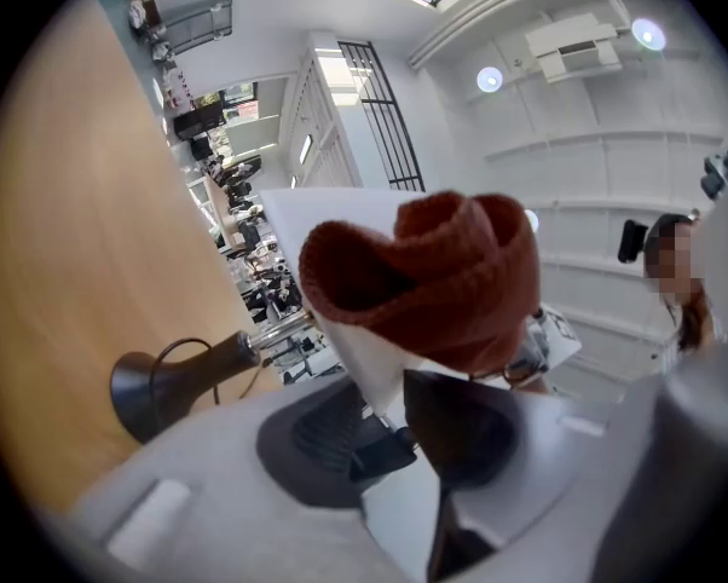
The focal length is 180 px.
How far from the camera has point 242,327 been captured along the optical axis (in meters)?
0.462

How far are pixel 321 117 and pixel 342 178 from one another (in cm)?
125.6

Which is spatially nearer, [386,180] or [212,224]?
[386,180]

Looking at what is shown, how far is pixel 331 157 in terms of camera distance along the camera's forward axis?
295.5cm

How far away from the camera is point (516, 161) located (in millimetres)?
2791

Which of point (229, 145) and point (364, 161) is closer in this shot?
point (364, 161)

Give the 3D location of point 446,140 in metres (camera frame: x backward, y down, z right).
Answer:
(-2.848, -3.109, 1.670)

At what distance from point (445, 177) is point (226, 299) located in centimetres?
396.3

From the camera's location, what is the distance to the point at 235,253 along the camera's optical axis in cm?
261.9

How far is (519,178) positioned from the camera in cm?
295.6

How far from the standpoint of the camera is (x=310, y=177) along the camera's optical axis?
4058 mm

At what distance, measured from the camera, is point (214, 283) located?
0.398 m

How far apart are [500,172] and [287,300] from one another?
5459 millimetres

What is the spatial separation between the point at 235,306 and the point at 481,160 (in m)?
5.346

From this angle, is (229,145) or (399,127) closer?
(399,127)

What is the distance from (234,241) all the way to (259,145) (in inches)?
177.53

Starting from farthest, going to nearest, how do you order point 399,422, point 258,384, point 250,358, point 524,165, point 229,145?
1. point 229,145
2. point 524,165
3. point 399,422
4. point 258,384
5. point 250,358

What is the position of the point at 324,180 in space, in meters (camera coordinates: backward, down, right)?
(-3.606, -2.439, -0.896)

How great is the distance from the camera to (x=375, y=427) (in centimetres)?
152.1

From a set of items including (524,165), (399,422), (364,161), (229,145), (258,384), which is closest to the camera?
(258,384)

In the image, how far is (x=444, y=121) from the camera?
8.941 feet

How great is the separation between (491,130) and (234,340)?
5596 millimetres

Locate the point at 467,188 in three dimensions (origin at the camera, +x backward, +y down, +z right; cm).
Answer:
(-327.0, -225.8, 223.5)
